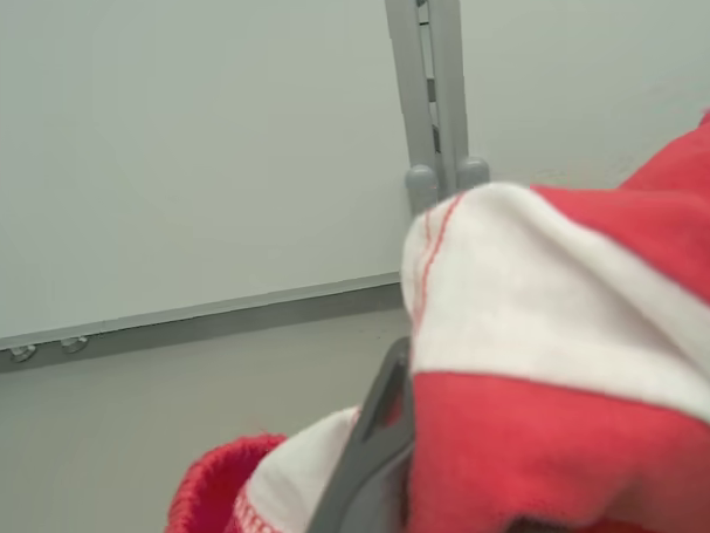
What depth would a depth sensor at the camera report for the held cloth at [663, 417]?
[1] 3.8 cm
[2] 6.7 cm
[2]
Determine whether the surface at [218, 234] or the surface at [52, 89] is closer to the camera.
[1] the surface at [52, 89]
[2] the surface at [218, 234]
[1]
What is the distance between the camera and the surface at [620, 31]?
[1] 65.8 cm
[2] 123.9 cm
[1]
